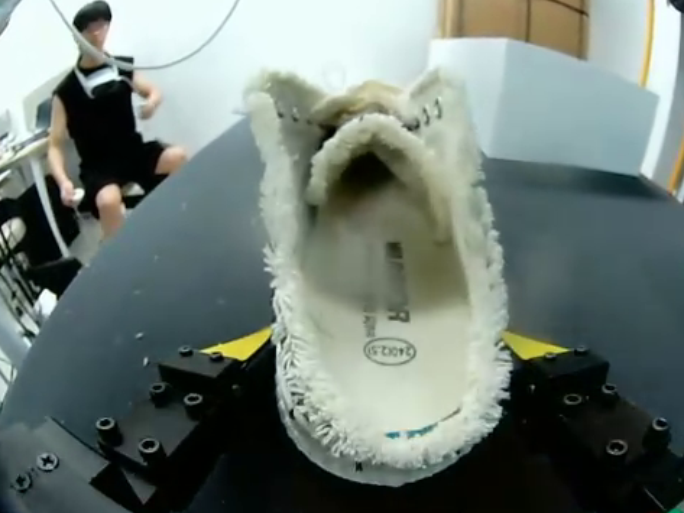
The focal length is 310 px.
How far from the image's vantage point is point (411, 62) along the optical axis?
1.21 m

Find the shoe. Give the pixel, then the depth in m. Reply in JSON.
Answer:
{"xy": [386, 305], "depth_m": 0.116}

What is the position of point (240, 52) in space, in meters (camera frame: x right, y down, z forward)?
(-0.551, -0.994, 1.235)

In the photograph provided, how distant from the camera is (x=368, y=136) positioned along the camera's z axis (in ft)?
0.36

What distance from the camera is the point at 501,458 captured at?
0.267 ft

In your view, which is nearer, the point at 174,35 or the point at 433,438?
the point at 433,438

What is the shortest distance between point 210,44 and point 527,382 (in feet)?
5.79

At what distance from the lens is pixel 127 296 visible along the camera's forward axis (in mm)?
150

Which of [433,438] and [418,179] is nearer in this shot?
[433,438]

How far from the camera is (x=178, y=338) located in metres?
0.13

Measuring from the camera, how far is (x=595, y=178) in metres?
0.28

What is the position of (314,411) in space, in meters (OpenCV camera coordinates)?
(-0.008, 0.041, 0.075)

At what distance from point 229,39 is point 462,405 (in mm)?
1705

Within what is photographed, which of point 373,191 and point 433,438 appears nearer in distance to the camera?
point 433,438

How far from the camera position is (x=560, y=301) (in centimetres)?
13.7

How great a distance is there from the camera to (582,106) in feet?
0.82

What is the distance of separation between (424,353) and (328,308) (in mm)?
38

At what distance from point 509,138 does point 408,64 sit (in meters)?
1.21
